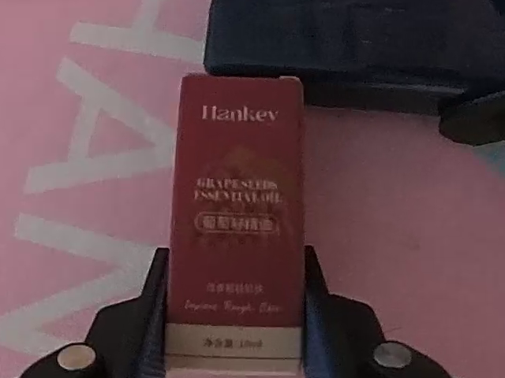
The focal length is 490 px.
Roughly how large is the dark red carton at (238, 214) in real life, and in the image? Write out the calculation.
True size: about 6.6 cm
Edge pixels: (232, 371), (245, 77)
Size in pixels = sqrt((245 - 232)^2 + (371 - 77)^2) = 294 px
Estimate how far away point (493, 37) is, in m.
0.119
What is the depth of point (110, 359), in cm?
7.9
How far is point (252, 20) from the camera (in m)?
0.125
